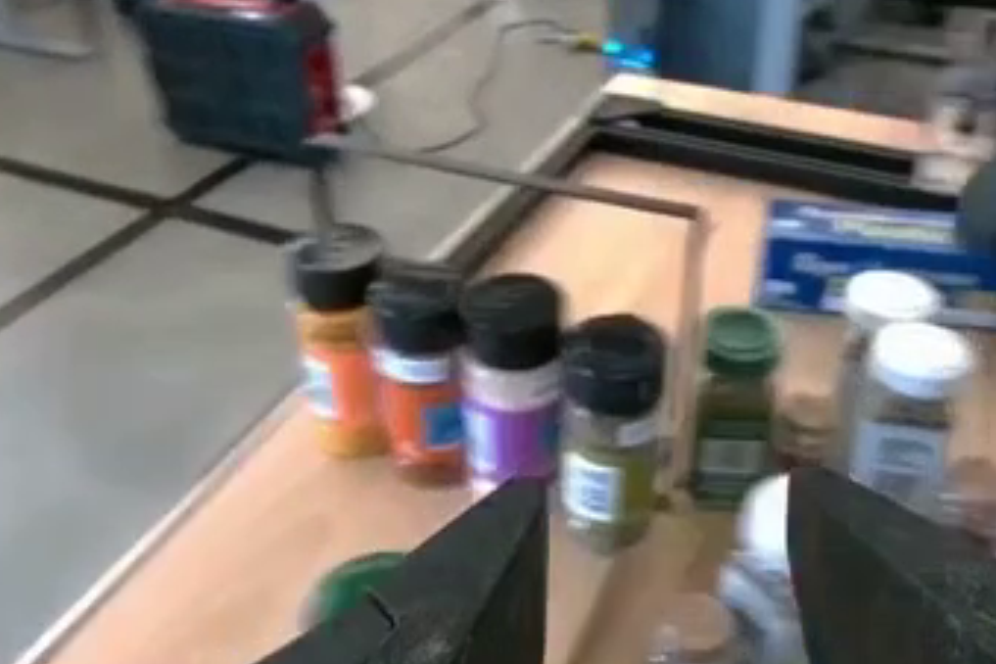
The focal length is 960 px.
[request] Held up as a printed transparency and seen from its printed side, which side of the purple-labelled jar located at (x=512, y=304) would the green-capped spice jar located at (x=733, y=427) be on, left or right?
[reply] Right
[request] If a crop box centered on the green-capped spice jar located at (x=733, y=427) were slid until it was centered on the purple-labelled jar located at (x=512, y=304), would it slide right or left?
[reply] Left
